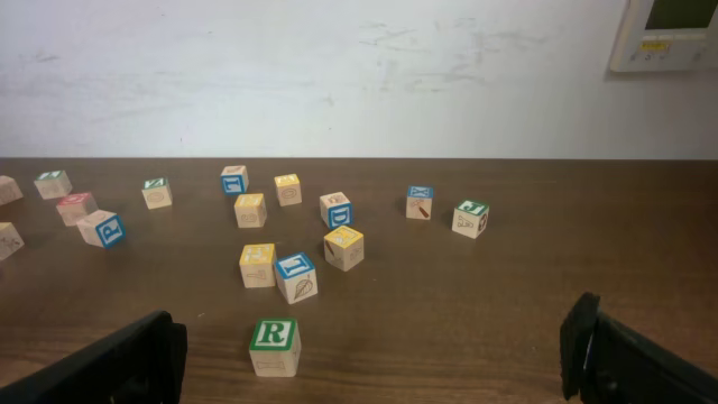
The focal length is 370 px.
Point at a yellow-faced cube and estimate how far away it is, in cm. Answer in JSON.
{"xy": [342, 240], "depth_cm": 37.0}
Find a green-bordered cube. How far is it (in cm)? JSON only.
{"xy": [275, 347], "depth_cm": 25.9}
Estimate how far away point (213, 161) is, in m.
0.64
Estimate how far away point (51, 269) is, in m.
0.39
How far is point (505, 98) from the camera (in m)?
0.57
